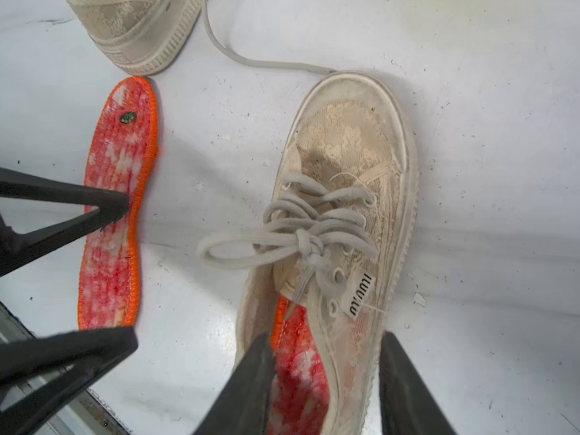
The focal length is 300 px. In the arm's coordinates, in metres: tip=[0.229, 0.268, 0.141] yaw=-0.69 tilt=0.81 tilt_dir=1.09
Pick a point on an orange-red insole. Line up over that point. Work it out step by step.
Orange-red insole: pixel (303, 374)
Going straight down, the gripper lands at: (354, 324)
Gap right in the picture ≈ -0.032 m
Gap up in the picture ≈ -0.026 m
Picture right, in the arm's axes = (cos(yaw), sin(yaw)) = (cos(-0.69), sin(-0.69)) = (0.771, -0.637)
Picture up, in the arm's axes = (-sin(yaw), cos(yaw)) = (0.637, 0.771)
Move = gap right × picture right + gap up × picture up = -0.032 × (0.771, -0.637) + (-0.026) × (0.637, 0.771) = (-0.041, 0.000) m
New position = tip + move = (0.229, 0.268) + (-0.041, 0.000) = (0.188, 0.268) m
Distance to move = √((-0.041)² + 0.000²) = 0.041 m
Lined up before moving (within 0.02 m)? 0.041 ≥ 0.02, so no
